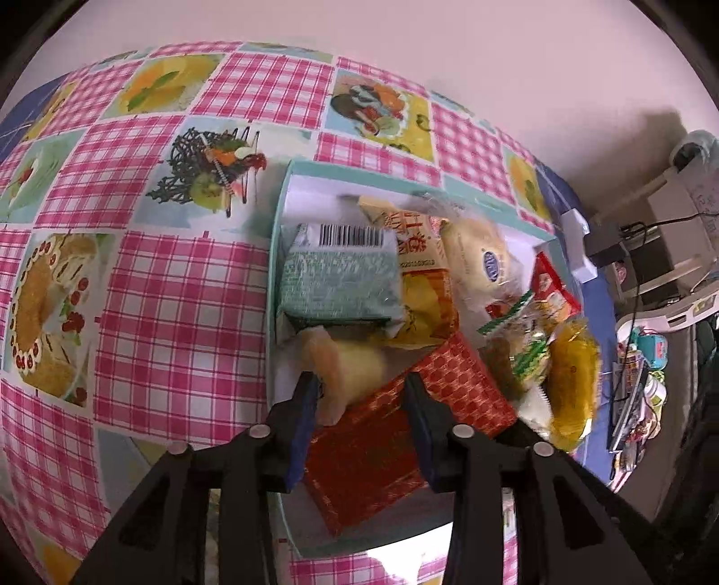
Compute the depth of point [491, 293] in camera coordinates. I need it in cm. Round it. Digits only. 16
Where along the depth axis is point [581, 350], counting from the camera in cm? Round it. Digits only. 16
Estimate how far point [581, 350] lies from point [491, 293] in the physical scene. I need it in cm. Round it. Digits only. 9
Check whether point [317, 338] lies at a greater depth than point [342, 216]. Nope
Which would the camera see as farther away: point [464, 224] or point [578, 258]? point [578, 258]
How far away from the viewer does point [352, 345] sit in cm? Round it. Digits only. 14
